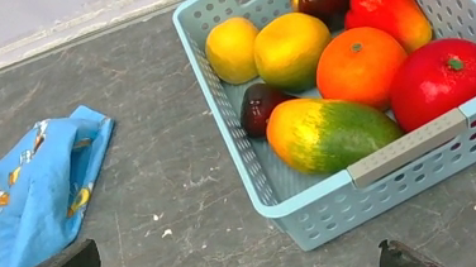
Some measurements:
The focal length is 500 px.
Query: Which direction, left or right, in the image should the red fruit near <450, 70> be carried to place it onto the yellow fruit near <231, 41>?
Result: left
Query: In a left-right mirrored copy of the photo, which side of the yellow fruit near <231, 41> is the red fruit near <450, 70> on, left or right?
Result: left
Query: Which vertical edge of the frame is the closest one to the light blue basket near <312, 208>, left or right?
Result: right
